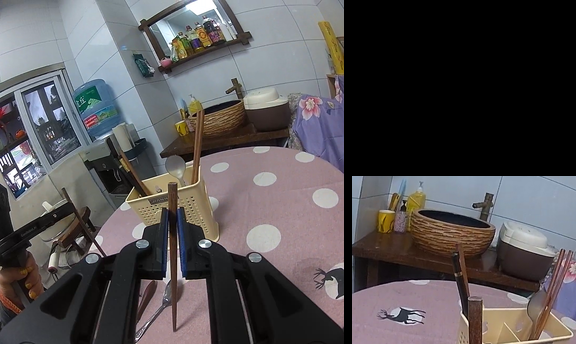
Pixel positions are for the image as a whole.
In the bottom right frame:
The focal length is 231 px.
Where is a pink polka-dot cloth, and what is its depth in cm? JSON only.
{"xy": [362, 341], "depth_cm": 38.5}
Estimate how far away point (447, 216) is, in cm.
111.9
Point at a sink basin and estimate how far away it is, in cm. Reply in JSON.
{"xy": [452, 232], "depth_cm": 84.5}
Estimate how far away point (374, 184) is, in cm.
88.4
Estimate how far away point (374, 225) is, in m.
1.04
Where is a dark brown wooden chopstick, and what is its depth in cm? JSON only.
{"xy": [475, 326], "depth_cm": 11.4}
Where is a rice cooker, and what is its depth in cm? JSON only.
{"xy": [523, 254], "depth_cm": 84.3}
